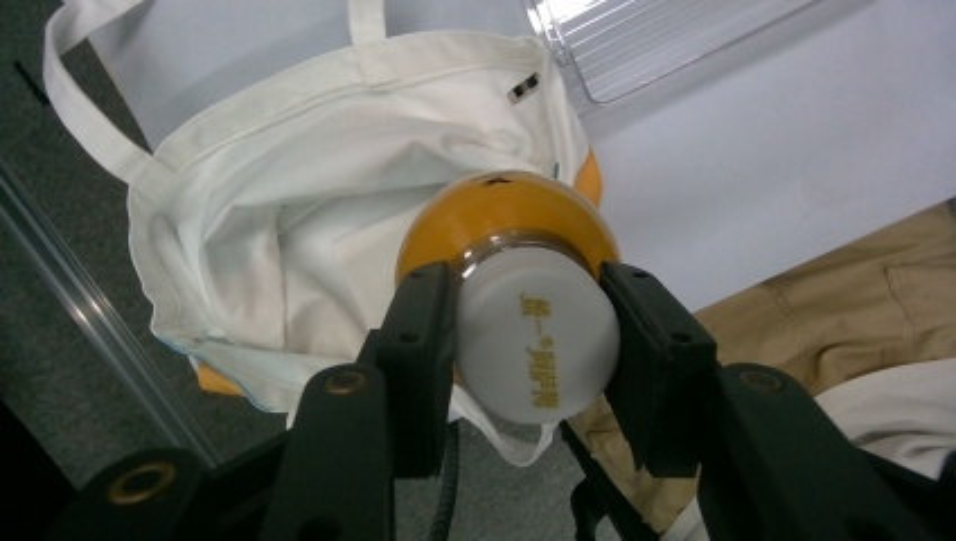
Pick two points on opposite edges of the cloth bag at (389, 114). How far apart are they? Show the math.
Actual span ≈ 29.7 cm
Edge pixels: (130, 228), (545, 47)
Span in the image = √((545 - 130)² + (228 - 47)²) = 453 px
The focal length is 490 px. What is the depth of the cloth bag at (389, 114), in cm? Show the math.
Distance = focal length · actual span / span in the image = 490 · 29.7 / 453 = 32.1 cm
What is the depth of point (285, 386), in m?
0.35
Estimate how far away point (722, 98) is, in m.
0.38
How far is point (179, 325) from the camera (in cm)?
33.9
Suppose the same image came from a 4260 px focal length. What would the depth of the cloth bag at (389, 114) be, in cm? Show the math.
Distance = focal length · actual span / span in the image = 4260 · 29.7 / 453 = 279.3 cm
